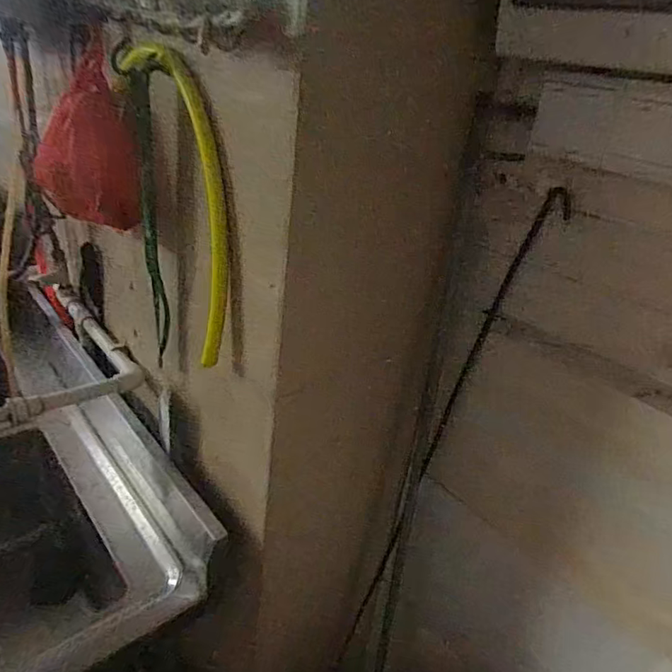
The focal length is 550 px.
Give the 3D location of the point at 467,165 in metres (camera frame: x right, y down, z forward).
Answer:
(0.166, -0.216, 0.693)

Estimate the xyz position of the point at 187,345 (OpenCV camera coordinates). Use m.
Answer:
(-0.221, 0.014, 0.818)

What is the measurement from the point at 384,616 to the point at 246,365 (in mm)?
563

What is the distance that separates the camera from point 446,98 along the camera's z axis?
671 mm

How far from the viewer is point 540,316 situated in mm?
713

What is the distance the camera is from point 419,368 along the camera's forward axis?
2.685 ft

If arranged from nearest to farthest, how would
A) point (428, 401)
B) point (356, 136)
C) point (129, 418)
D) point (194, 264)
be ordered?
point (356, 136) < point (194, 264) < point (428, 401) < point (129, 418)

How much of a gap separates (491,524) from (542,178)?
1.735ft

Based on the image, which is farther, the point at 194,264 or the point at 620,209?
the point at 194,264

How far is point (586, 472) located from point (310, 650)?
0.616 meters

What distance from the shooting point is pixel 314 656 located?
1016mm

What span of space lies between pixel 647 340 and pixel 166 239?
2.004ft

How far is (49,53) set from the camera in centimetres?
97.0

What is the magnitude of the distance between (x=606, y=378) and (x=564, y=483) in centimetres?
18.3

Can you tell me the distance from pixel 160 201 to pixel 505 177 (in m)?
0.444

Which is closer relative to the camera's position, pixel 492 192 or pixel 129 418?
pixel 492 192

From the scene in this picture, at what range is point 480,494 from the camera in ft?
2.790

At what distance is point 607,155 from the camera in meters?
0.594

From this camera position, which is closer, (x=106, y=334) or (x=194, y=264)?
(x=194, y=264)

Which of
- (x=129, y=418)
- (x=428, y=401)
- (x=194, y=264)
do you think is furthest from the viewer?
(x=129, y=418)

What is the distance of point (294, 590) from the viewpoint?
3.214ft

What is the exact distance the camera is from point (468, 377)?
2.612ft

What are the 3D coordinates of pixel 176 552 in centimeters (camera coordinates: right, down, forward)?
(-24.5, 33.2, 84.3)
